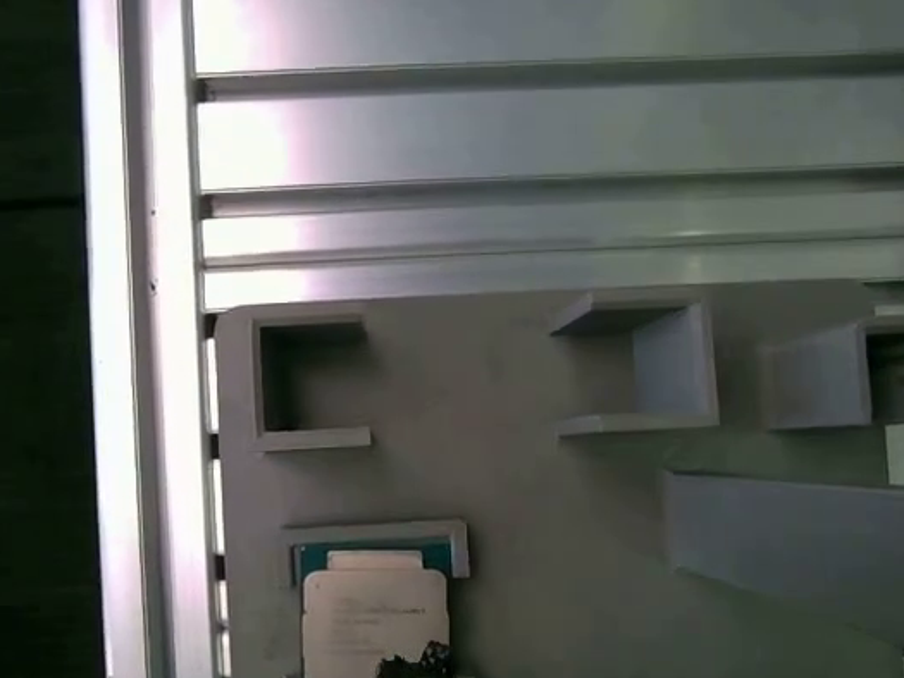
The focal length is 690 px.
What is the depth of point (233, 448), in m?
0.219
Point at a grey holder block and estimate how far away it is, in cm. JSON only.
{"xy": [667, 327], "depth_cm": 19.7}
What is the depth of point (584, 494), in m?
0.220
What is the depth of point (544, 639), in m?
0.219
